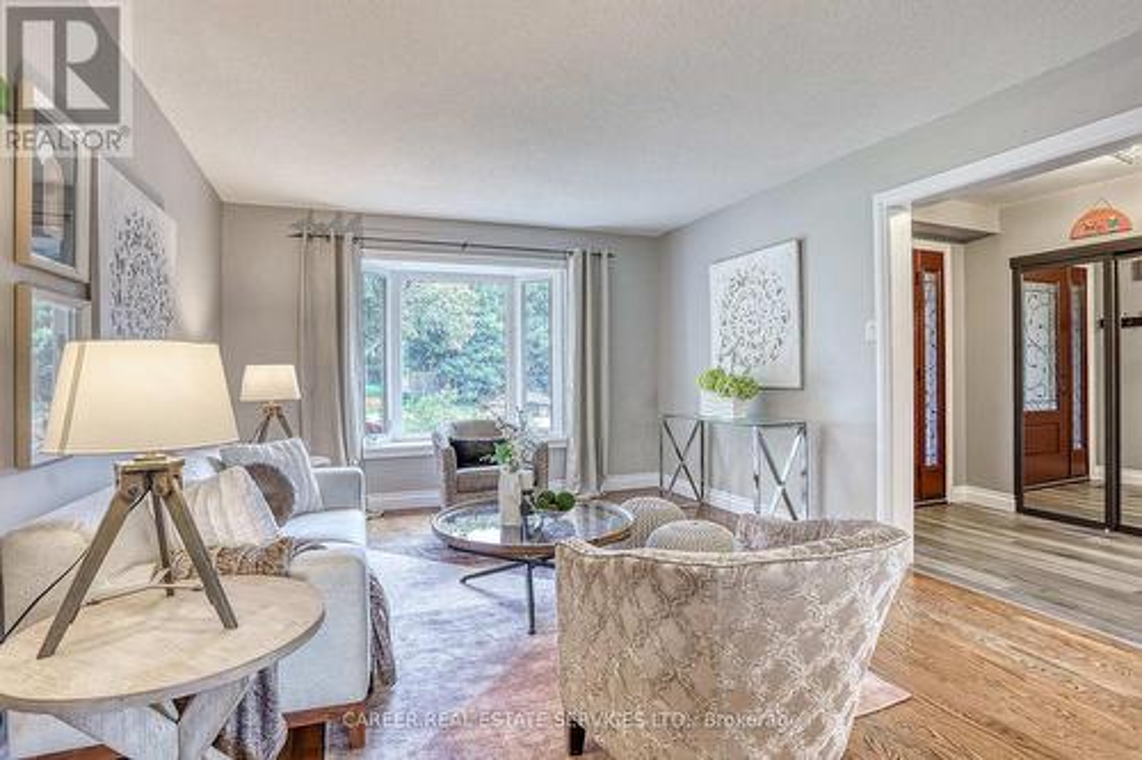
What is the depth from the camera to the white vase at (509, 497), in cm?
289.8
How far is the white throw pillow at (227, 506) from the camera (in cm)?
193.9
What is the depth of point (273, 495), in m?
2.75
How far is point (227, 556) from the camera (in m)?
1.70
